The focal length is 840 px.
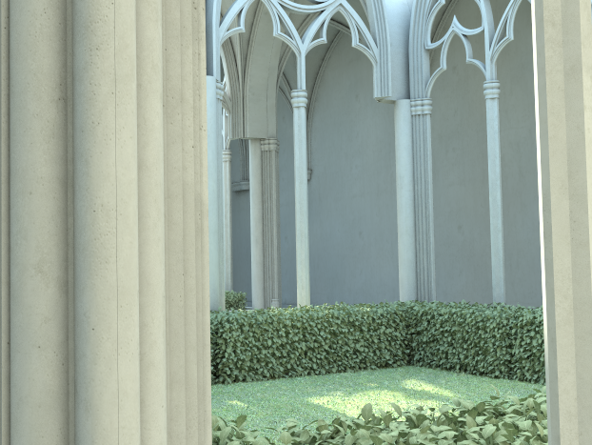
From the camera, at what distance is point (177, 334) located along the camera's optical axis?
6.12ft

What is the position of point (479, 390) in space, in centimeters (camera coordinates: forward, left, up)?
(977, -206, -189)

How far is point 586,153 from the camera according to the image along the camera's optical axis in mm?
2698

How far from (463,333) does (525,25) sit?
8249 mm

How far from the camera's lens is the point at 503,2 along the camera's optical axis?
17.7 metres

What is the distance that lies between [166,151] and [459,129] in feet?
57.0

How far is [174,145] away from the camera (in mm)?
1883

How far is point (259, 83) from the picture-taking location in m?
17.2

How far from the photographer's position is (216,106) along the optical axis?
11.6m

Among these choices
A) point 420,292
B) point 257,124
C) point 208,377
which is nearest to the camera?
point 208,377

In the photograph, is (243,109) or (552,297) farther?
(243,109)

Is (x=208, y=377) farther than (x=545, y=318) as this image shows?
No

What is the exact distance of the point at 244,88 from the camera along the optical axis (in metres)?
17.1

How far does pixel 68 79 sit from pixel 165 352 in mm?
598

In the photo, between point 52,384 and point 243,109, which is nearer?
point 52,384

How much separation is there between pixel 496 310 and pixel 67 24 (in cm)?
978

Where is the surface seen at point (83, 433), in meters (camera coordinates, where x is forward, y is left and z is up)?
(1.58, 0.40, -0.40)

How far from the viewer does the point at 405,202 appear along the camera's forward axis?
13.4 m

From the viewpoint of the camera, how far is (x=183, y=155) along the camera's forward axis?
1.93 m

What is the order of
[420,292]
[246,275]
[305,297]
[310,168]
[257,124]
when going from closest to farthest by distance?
[305,297]
[420,292]
[257,124]
[310,168]
[246,275]

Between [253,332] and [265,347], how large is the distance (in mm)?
309

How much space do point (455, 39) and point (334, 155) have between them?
5.02 meters

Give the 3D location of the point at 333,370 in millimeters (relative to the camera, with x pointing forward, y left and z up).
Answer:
(11167, -486, -1934)
